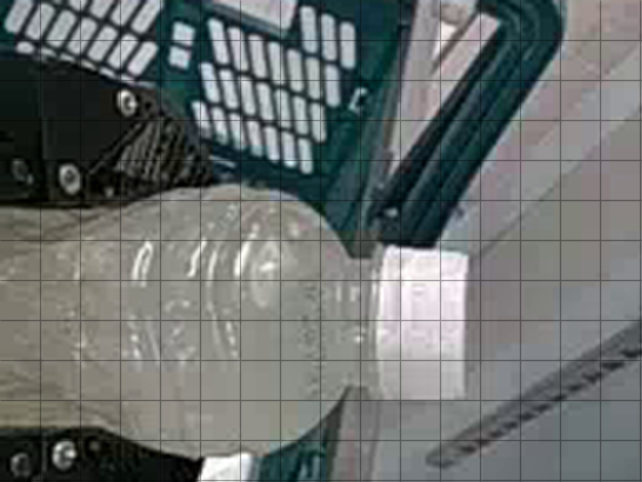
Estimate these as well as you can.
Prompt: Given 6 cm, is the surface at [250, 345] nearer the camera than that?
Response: no

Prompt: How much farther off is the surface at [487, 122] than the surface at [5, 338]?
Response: By about 3.7 cm.

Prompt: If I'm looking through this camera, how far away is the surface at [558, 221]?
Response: Somewhere near 29.2 cm.

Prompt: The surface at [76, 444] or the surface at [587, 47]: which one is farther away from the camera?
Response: The surface at [587, 47] is deeper.

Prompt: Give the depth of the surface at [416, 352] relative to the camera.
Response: Close to 14.8 cm.

